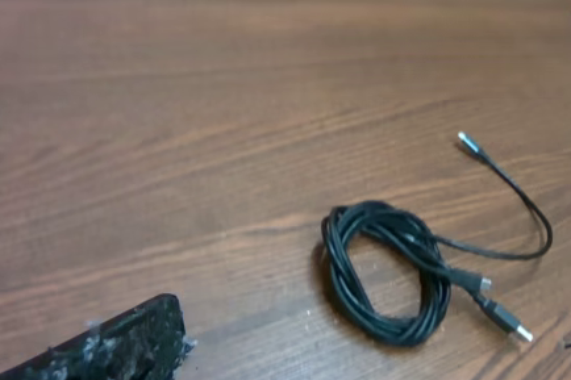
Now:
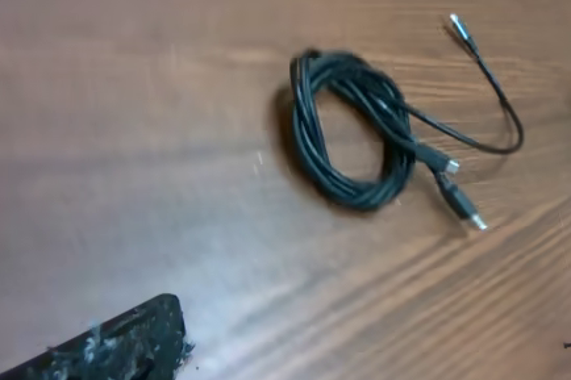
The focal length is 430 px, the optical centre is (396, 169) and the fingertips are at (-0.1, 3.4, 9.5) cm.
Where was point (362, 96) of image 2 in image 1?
[391, 235]
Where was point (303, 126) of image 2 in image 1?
[341, 279]
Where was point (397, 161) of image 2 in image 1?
[434, 288]
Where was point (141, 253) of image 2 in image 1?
out of view
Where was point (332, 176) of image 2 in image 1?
[375, 320]
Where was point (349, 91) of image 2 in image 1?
[378, 233]
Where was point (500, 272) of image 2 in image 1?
[562, 379]
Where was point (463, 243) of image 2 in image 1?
[516, 357]
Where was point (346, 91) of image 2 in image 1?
[376, 233]
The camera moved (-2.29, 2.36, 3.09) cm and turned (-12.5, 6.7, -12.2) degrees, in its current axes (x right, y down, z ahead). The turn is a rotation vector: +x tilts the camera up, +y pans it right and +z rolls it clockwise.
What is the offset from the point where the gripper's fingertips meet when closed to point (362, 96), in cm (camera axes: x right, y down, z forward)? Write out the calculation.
In image 1: (391, 235)
Lens distortion: small
With the camera's turn undone = (391, 235) rotated by (12.5, -6.7, 12.2) degrees = (337, 133)
Parallax in y = 133 − 96 = 37 px
Pixels from centre = 133 − 169 = -36 px
Depth = (focal length × move down − pixels from centre × move ahead) / parallax = (430 × 2.36 − (-36) × 3.09) / 37 = (1014.8 − (-111.24)) / 37 = 1126.04 / 37 = 30.4 cm
Right of the camera = (x − centre x) × depth / focal length = (362 − 396) × 30.4 / 430 = -2.4 cm
Down from the camera = (y − centre y) × depth / focal length = (96 − 169) × 30.4 / 430 = -5.2 cm
From the fingertips = (right, down, depth) − fingertips = (-2.4, -5.2, 30.4) − (-0.1, 3.4, 9.5) = (-2.3, -8.6, 20.9) cm
If I closed now, would that point be between the fingertips? no
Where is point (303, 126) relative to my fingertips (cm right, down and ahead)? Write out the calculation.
In image 1: (341, 279)
Lens distortion: small
With the camera's turn undone = (341, 279) rotated by (12.5, -6.7, 12.2) degrees = (279, 166)
Parallax in y = 166 − 126 = 40 px
Pixels from centre = 166 − 169 = -3 px
Depth = (focal length × move down − pixels from centre × move ahead) / parallax = (430 × 2.36 − (-3) × 3.09) / 40 = (1014.8 − (-9.27)) / 40 = 1024.07 / 40 = 25.6 cm
Right of the camera = (x − centre x) × depth / focal length = (303 − 396) × 25.6 / 430 = -5.5 cm
Down from the camera = (y − centre y) × depth / focal length = (126 − 169) × 25.6 / 430 = -2.6 cm
From the fingertips = (right, down, depth) − fingertips = (-5.5, -2.6, 25.6) − (-0.1, 3.4, 9.5) = (-5.4, -6.0, 16.1) cm
If I closed now, would that point be between the fingertips? no
